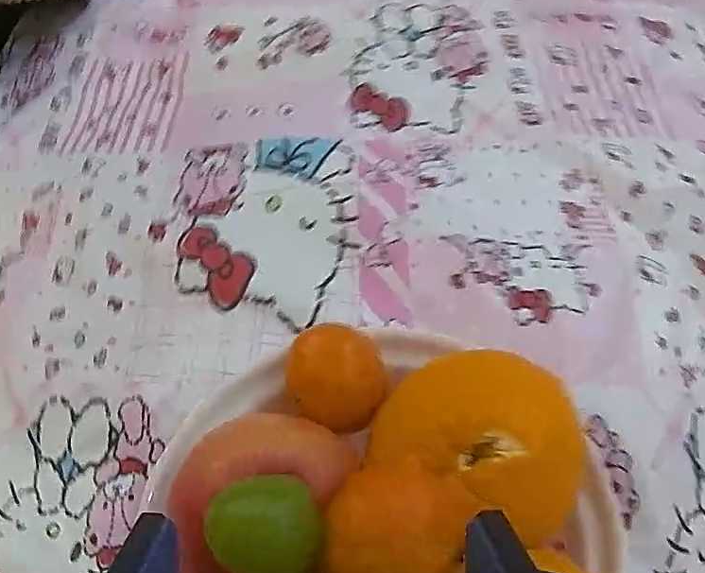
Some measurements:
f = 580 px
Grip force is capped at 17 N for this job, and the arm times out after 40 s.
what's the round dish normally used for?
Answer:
It's normally used for holding or serving food.
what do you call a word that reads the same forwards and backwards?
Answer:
It's called a palindrome.
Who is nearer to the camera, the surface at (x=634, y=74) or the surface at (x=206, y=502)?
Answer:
The surface at (x=206, y=502).
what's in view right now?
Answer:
A pale bowl or plate of orange, reddish and green fruit on a pink and white cartoon-print cloth, with two dark gripper tips at the bottom edge.
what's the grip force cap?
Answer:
The grip force cap is 17 N.
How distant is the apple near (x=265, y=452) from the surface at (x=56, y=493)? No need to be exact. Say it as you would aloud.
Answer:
Five inches.
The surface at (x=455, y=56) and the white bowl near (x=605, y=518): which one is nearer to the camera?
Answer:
The white bowl near (x=605, y=518).
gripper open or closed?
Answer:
It's open, with a clear gap between the two fingertips.
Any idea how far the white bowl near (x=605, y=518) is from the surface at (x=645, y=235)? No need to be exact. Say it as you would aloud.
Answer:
Six inches.
